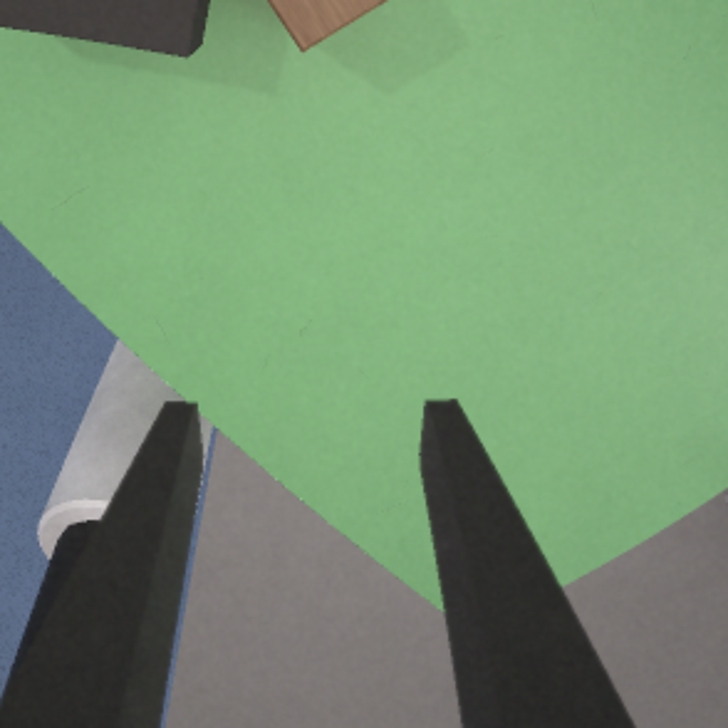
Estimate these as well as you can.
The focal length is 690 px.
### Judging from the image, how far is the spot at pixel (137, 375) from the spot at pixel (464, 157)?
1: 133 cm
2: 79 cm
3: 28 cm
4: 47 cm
3

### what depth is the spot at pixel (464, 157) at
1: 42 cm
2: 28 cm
2

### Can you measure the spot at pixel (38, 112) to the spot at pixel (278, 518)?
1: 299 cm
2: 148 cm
2

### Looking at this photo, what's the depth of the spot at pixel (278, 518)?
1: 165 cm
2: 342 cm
1

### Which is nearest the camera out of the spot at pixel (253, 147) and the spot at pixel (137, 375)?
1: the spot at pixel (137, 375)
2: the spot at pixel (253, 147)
2

